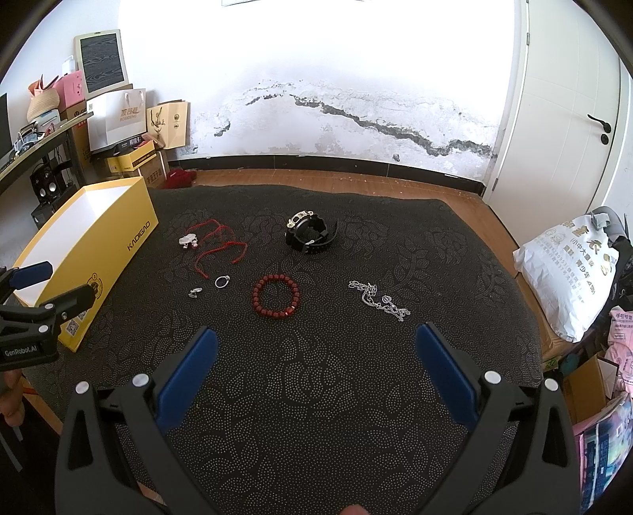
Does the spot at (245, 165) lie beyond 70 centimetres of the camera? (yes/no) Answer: Yes
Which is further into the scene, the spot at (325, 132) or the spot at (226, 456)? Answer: spot at (325, 132)
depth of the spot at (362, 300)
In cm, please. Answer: 30.6
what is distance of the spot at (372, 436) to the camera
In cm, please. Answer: 18.5
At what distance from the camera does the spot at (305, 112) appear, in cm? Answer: 134.7
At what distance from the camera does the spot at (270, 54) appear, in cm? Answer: 106.7
